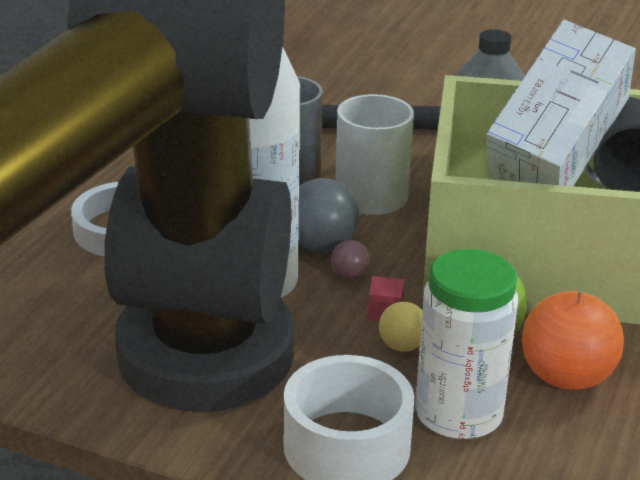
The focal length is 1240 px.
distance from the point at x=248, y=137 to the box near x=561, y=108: 11 inches.
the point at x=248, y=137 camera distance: 34 inches.
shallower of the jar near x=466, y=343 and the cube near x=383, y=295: The jar.
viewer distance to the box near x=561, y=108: 39 inches.
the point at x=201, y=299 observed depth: 35 inches.
